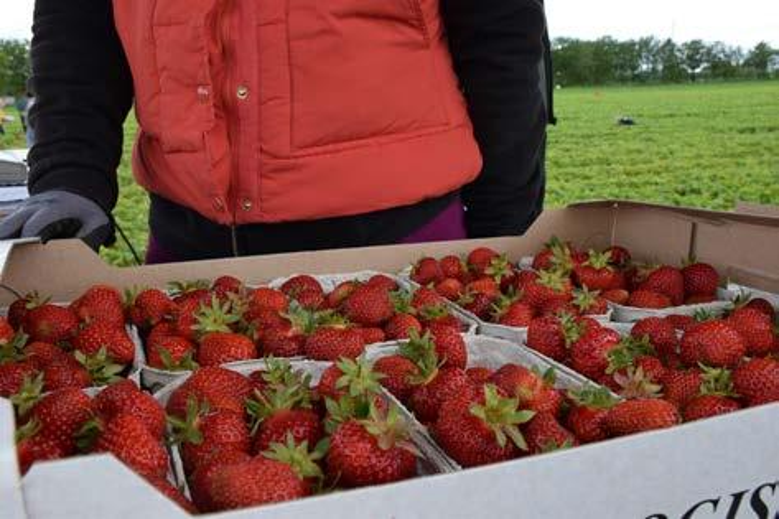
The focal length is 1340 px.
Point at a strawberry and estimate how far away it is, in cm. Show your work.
Pixel: (481, 427)
Edges: (433, 427), (526, 422)
Apparent size = sqrt((526 - 433)^2 + (427 - 422)^2) = 93 px
Real size: about 4.3 cm
Distance = focal length * real size / apparent size = 1340 * 4.3 / 93 = 62.0 cm
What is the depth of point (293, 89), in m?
0.85
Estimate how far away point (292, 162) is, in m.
0.86
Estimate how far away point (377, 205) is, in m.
0.89
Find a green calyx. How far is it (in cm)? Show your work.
Pixel: (503, 417)
Edges: (485, 386), (526, 448)
Apparent size = sqrt((526 - 485)^2 + (448 - 386)^2) = 74 px
Real size: about 3.5 cm
Distance = focal length * real size / apparent size = 1340 * 3.5 / 74 = 63.4 cm
